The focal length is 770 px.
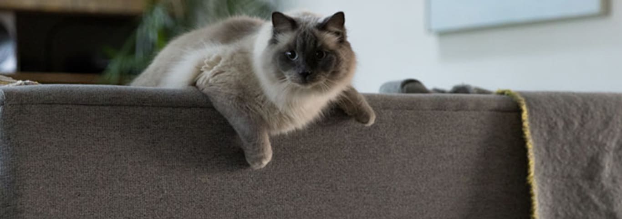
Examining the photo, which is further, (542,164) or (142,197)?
(542,164)

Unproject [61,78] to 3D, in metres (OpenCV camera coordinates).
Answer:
(-1.59, -0.20, 4.91)

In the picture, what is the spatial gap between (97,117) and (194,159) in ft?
0.66

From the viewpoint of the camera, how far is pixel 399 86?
1.89 metres

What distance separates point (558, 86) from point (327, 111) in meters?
1.38

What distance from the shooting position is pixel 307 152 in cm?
158

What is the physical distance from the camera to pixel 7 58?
490 centimetres

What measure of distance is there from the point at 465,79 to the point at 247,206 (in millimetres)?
1756

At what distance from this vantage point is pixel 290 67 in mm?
1538

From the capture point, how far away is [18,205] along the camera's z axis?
129 cm

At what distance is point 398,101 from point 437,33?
5.13ft

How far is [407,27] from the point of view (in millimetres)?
3312

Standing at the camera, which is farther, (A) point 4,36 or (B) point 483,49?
(A) point 4,36

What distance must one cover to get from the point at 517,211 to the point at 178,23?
3.15 meters

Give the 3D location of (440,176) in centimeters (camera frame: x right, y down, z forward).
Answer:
(29, 15, 174)

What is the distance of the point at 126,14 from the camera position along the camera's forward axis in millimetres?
5277

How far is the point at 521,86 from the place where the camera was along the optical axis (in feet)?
9.37

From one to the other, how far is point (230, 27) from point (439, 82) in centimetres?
155

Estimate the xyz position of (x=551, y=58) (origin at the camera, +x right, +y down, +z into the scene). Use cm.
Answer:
(86, -18, 274)

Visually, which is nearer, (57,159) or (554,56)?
(57,159)

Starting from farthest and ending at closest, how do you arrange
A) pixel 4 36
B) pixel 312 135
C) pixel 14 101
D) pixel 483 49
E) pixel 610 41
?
pixel 4 36, pixel 483 49, pixel 610 41, pixel 312 135, pixel 14 101

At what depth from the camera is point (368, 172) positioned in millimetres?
1654

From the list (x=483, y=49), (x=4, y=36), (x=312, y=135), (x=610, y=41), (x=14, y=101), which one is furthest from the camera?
(x=4, y=36)
